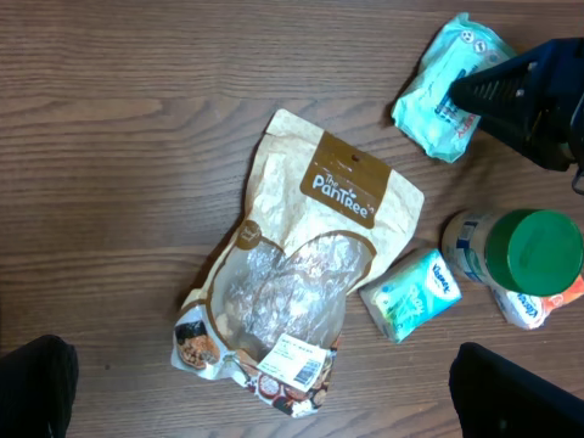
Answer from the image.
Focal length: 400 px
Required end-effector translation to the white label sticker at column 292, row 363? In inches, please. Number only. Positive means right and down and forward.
+1.0, +6.4, +6.1
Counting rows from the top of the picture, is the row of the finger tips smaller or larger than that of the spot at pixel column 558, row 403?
smaller
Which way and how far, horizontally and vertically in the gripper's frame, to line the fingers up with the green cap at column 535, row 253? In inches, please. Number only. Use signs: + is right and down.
+8.0, +3.0
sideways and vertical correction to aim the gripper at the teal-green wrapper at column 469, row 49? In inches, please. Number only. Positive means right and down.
+7.0, -2.2
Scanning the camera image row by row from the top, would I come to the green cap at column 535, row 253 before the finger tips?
yes
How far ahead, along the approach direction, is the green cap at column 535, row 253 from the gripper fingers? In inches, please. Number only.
7.0
